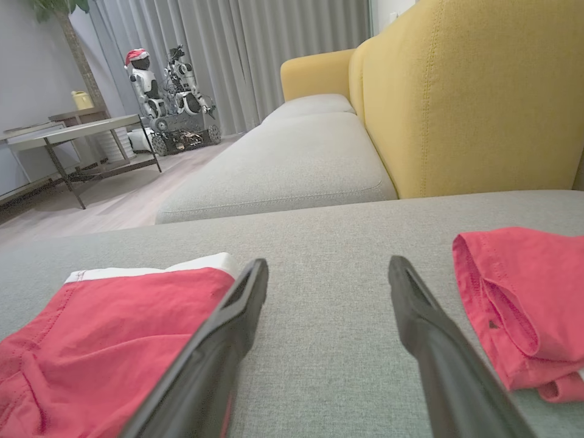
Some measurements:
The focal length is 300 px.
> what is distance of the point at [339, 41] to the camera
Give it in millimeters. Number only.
3399
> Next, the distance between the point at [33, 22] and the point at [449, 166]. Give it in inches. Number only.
147.1
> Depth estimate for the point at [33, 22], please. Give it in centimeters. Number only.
279.6
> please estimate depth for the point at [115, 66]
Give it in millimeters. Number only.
3711
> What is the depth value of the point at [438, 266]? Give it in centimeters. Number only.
26.8
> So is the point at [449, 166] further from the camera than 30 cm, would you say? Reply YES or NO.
YES
